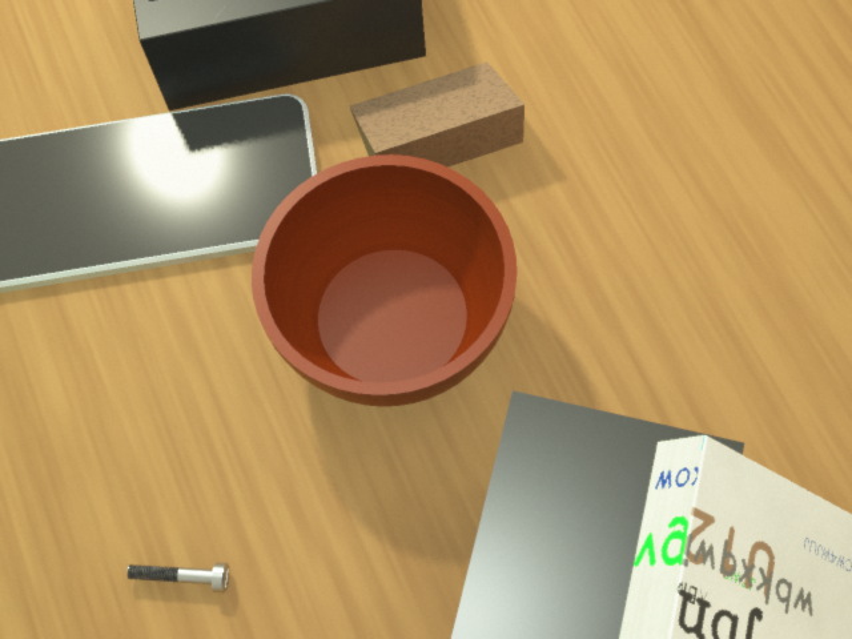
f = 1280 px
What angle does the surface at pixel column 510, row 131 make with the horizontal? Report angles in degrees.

90

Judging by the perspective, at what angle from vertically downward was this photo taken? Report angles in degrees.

24

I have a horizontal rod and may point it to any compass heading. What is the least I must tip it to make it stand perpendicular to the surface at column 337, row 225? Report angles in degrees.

24

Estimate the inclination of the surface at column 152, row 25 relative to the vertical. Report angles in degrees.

90

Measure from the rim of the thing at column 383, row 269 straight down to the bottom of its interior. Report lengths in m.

0.044

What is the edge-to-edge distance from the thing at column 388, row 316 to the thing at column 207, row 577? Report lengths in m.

0.076

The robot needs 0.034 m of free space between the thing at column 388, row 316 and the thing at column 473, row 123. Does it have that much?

no

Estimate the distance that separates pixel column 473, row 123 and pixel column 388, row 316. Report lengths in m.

0.090

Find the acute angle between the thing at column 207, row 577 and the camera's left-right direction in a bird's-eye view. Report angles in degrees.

4

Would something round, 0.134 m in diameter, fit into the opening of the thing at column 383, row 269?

no

